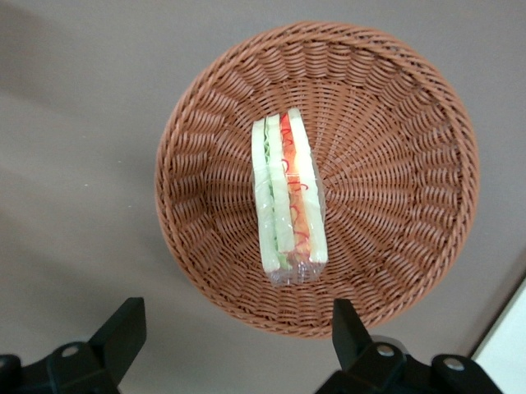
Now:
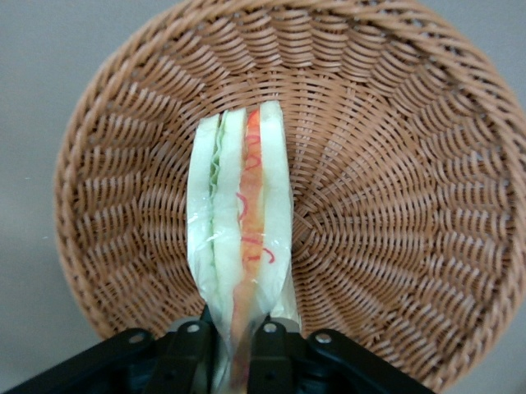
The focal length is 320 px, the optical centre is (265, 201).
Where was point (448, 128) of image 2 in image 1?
[417, 114]
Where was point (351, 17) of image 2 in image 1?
[352, 45]
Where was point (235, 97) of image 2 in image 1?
[274, 98]
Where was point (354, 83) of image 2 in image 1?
[355, 87]
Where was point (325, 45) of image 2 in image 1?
[336, 62]
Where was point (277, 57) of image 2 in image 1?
[303, 71]
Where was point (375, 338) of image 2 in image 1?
[376, 269]
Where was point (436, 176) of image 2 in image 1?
[412, 149]
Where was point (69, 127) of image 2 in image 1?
[171, 118]
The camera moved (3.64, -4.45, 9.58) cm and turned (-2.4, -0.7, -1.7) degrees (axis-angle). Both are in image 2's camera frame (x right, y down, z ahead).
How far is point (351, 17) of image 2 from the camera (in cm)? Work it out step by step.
In image 1: (352, 45)
Lens distortion: small
With the camera's turn undone = (352, 45) rotated by (2.4, 0.7, 1.7) degrees = (363, 30)
Parallax in y = 30 - 17 = 13 px
Pixels from centre = 30 - 201 = -171 px
Depth = (focal length * move down - pixels from centre * move ahead) / parallax = (320 * (-4.45) - (-171) * 9.58) / 13 = (-1424 - (-1638.18)) / 13 = 214.18 / 13 = 16.5 cm
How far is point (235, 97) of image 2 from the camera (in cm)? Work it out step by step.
In image 1: (274, 98)
Lens distortion: small
With the camera's turn undone = (274, 98) rotated by (2.4, 0.7, 1.7) degrees = (281, 83)
Parallax in x = 281 - 235 = 46 px
Pixels from centre = 281 - 265 = 16 px
Depth = (focal length * move right - pixels from centre * move ahead) / parallax = (320 * 3.64 - 16 * 9.58) / 46 = (1164.8 - 153.28) / 46 = 1011.52 / 46 = 22.0 cm
